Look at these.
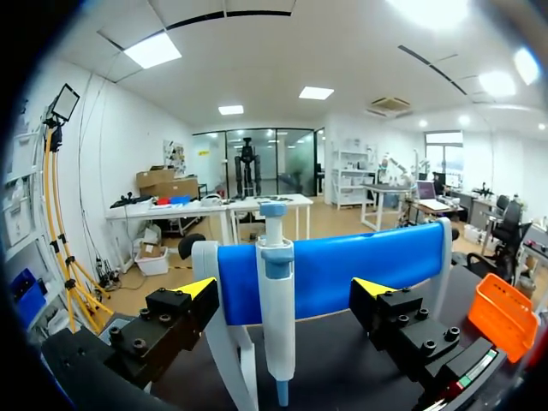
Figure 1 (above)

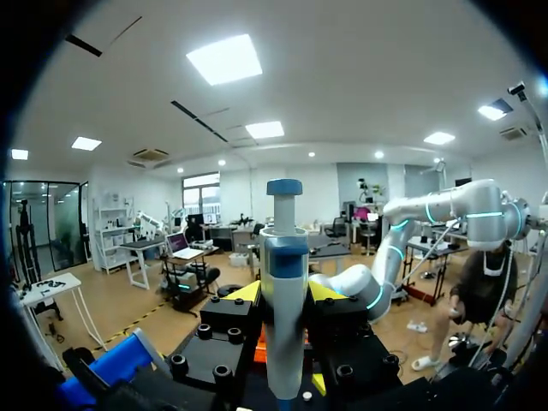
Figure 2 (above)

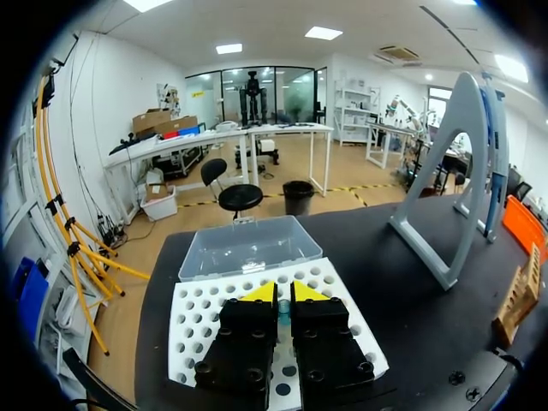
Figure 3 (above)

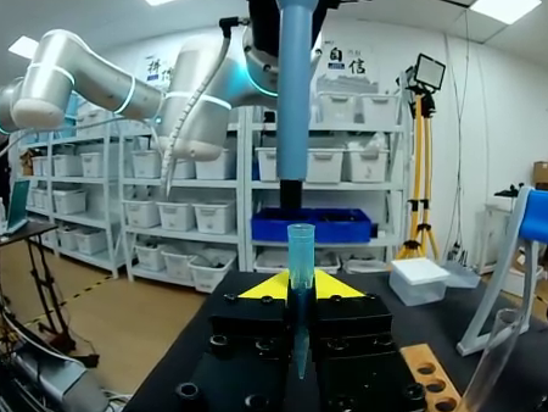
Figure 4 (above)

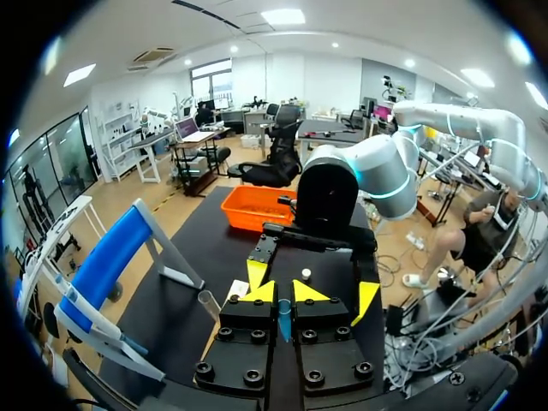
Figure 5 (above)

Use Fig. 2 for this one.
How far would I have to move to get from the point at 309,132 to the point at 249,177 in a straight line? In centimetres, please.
265.6 centimetres.

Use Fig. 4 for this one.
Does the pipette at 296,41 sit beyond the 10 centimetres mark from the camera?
No.

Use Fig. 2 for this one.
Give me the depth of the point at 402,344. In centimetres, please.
106.3 centimetres.

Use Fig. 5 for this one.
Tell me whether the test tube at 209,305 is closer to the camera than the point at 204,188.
Yes.

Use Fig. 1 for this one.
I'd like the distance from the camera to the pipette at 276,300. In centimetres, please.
10.5 centimetres.

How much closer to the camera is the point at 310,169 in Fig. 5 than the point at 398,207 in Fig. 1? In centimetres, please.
386.2 centimetres.

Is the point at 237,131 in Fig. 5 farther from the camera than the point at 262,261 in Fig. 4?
Yes.

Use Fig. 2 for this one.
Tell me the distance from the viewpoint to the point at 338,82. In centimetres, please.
162.7 centimetres.

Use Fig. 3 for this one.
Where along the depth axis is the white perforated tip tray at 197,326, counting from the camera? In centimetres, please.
9.2 centimetres.

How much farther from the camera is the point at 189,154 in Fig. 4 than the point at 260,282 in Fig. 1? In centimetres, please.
21.0 centimetres.

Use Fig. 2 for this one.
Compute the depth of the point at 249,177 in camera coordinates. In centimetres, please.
534.7 centimetres.

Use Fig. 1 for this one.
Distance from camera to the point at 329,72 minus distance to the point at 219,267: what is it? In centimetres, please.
198.4 centimetres.

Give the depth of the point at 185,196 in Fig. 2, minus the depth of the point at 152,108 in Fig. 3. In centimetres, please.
323.2 centimetres.

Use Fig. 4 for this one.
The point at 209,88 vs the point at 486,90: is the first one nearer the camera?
Yes.

